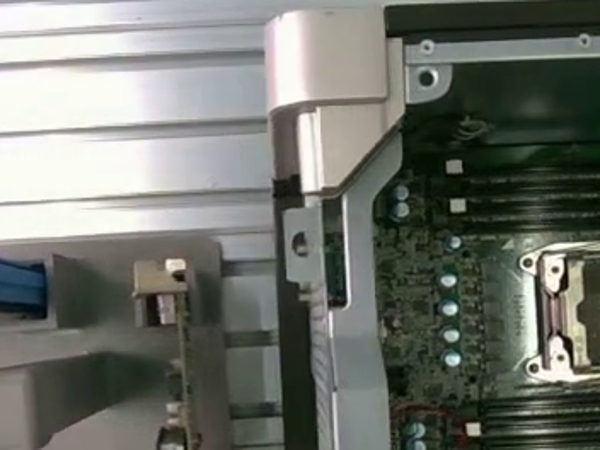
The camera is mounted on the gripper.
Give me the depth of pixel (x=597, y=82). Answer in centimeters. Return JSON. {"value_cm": 25.4}
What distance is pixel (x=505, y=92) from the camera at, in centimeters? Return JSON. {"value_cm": 26.3}
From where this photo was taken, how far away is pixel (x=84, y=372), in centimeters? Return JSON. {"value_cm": 31.5}
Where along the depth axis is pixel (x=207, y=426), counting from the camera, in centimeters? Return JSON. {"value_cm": 35.7}
